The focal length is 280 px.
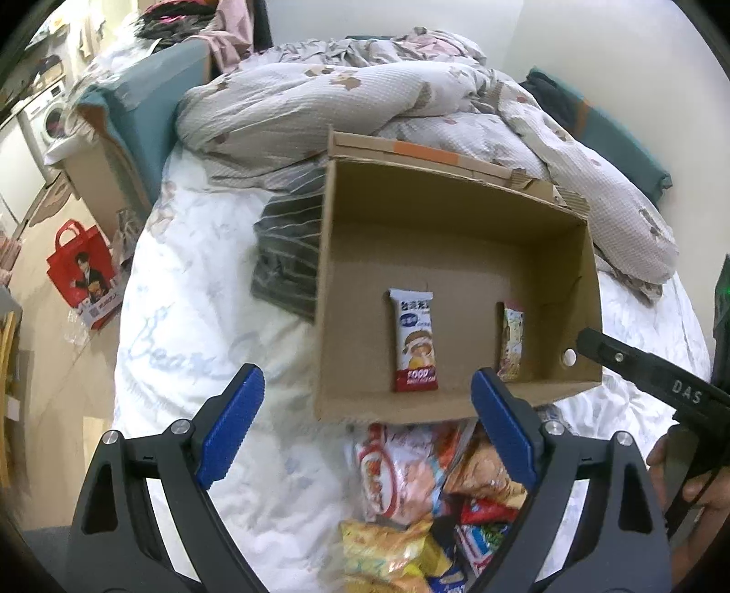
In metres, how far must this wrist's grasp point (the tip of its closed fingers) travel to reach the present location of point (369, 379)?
0.140

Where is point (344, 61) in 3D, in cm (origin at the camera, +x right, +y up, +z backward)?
(-8.6, 91.1, -82.6)

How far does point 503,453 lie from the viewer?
74 mm

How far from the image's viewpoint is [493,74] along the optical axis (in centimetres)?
63.3

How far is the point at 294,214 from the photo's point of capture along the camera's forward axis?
0.940ft

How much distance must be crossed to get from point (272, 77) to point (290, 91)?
96mm

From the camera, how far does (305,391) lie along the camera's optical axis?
0.802 feet

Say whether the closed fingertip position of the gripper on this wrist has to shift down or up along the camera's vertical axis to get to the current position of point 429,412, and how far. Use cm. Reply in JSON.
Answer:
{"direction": "down", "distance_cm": 5.0}

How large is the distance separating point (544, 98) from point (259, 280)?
132.0 cm

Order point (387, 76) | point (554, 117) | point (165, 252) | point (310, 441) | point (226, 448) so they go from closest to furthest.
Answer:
point (226, 448) < point (310, 441) < point (165, 252) < point (387, 76) < point (554, 117)

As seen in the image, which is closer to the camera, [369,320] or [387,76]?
[369,320]

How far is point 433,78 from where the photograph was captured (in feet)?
1.203

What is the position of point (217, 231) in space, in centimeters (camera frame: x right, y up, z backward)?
(-20.0, 8.2, -33.4)

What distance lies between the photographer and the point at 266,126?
1.118ft

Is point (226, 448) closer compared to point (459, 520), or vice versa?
point (226, 448)

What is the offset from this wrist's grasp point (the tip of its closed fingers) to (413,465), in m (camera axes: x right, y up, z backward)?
(0.034, -0.092, -0.046)

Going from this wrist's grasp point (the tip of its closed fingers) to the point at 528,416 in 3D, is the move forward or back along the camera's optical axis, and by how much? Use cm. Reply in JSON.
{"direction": "back", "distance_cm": 5.7}

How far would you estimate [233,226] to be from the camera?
1.121 ft

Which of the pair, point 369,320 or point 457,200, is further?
point 369,320

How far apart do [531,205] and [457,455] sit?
0.766 feet

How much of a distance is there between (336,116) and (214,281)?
0.921ft

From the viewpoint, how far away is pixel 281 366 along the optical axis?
25.7cm

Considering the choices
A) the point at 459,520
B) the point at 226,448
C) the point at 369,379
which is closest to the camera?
the point at 226,448

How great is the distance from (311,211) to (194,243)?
174mm

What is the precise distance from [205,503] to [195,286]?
0.299 metres

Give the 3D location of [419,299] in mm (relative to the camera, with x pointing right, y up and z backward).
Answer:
(53, -6, -278)

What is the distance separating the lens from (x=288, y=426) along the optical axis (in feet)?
0.734
